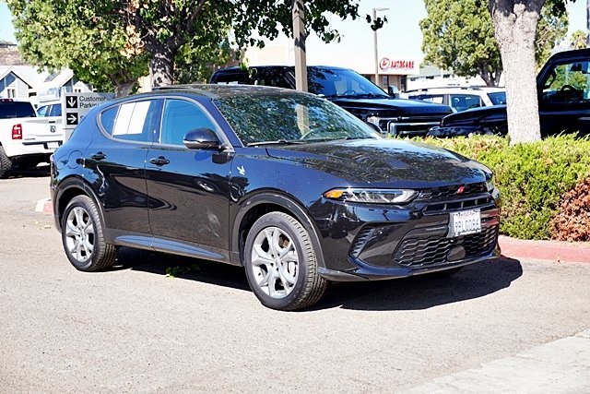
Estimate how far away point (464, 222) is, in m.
6.074
